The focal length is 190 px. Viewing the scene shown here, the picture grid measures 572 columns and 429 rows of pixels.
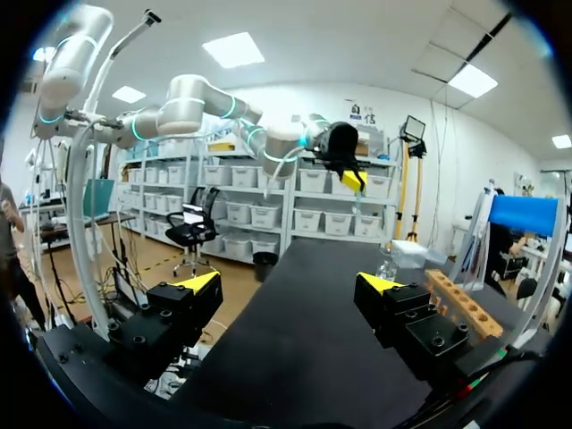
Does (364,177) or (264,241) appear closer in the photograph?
(364,177)

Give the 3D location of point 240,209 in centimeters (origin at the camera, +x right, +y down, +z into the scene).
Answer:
(-54.1, 1.0, 205.5)

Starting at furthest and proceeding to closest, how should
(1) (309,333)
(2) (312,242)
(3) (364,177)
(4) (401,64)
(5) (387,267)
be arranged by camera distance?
(4) (401,64), (2) (312,242), (5) (387,267), (3) (364,177), (1) (309,333)

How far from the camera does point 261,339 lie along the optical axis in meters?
0.235

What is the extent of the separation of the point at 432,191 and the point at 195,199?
3032mm

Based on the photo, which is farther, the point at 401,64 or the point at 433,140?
the point at 433,140

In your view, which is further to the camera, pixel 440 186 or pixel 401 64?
pixel 440 186

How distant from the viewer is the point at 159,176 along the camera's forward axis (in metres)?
2.391

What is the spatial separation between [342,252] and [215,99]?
2.293 feet

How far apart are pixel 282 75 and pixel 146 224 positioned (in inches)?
128.27

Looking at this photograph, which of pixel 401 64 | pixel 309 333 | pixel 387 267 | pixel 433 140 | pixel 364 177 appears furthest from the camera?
pixel 433 140

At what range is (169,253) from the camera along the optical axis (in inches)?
86.70

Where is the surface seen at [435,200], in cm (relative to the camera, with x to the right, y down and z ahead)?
(202.7, -11.0, 204.3)

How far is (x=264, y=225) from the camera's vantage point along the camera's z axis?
2.008 m

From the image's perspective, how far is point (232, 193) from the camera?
2.489 m

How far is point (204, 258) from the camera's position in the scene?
224.3 centimetres

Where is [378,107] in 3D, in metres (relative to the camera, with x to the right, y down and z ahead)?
(1.241, -1.409, 2.153)

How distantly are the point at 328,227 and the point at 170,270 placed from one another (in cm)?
181.6

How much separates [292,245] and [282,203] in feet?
4.823

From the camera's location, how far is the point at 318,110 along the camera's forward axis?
7.619ft

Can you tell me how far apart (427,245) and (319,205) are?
5.566 ft

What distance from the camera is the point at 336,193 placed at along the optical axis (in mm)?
1896

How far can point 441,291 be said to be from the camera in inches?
9.00
